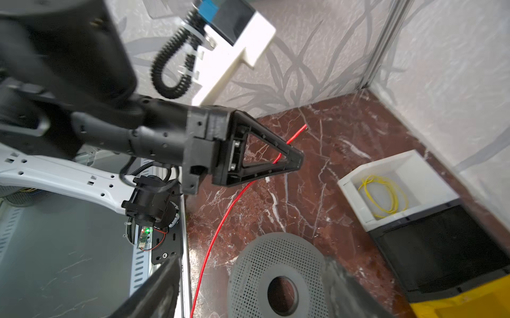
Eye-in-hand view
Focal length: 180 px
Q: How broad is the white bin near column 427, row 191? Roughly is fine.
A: 0.13 meters
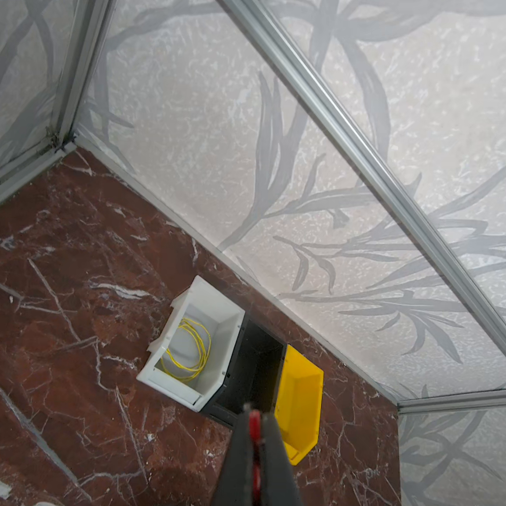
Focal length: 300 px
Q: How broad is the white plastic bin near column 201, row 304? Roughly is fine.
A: 0.13 meters
